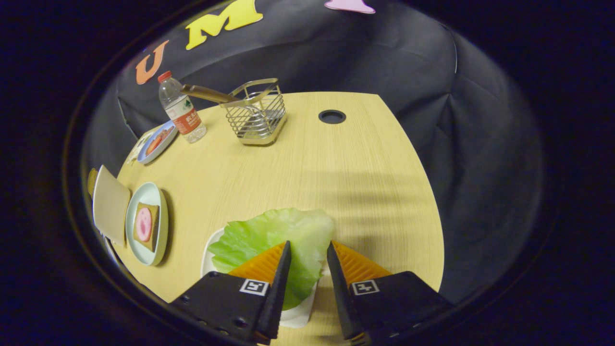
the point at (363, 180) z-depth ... 20 centimetres
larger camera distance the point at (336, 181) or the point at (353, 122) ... the point at (353, 122)
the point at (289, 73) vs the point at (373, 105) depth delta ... 9 centimetres
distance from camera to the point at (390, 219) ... 16 centimetres
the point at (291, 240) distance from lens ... 14 centimetres
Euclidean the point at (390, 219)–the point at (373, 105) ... 32 centimetres
